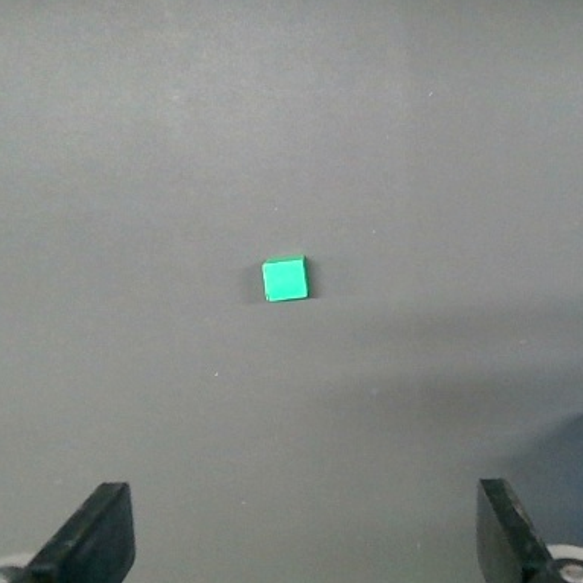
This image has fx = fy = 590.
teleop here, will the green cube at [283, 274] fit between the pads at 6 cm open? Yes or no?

yes

